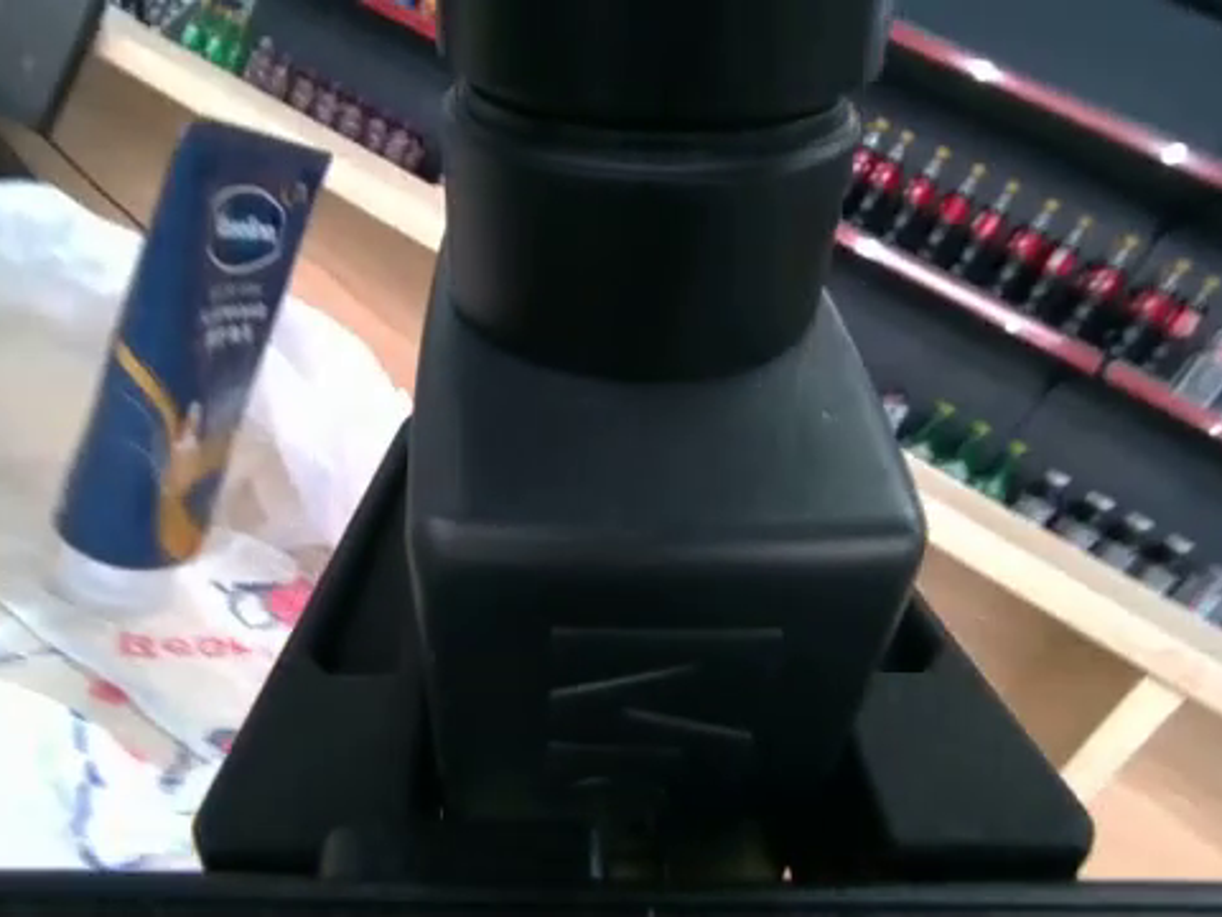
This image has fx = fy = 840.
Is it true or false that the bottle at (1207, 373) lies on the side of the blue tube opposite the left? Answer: true
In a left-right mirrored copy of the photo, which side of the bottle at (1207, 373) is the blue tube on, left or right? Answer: right
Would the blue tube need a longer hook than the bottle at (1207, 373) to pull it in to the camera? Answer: no
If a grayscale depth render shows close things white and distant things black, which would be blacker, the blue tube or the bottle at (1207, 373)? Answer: the bottle
